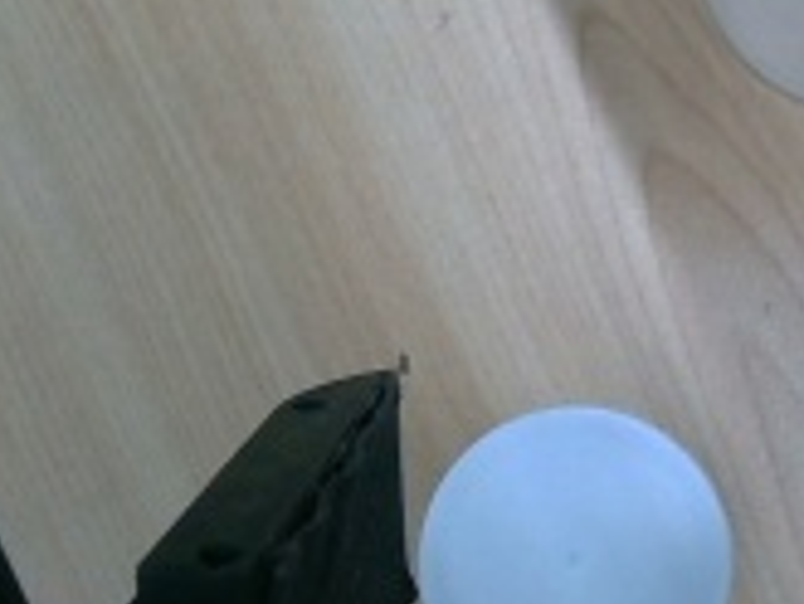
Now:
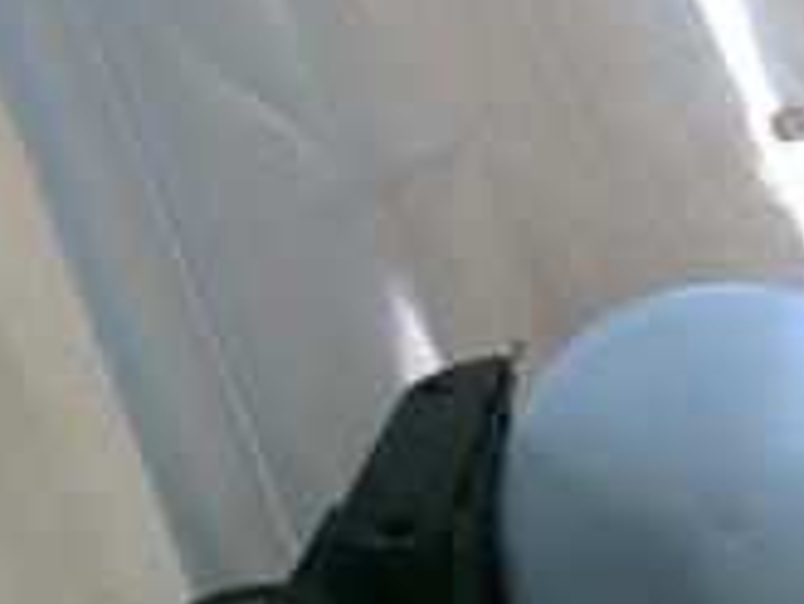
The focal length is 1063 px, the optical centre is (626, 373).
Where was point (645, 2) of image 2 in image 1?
out of view
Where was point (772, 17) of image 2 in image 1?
out of view
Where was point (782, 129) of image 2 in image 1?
out of view
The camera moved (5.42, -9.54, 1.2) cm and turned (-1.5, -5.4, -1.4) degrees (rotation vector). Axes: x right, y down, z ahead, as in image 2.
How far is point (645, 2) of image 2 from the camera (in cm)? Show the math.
Same point in image 1: out of view, so can't triangulate
Estimated depth ≈ 17.9 cm
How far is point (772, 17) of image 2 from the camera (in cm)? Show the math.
Same point in image 1: out of view, so can't triangulate
Estimated depth ≈ 17.8 cm
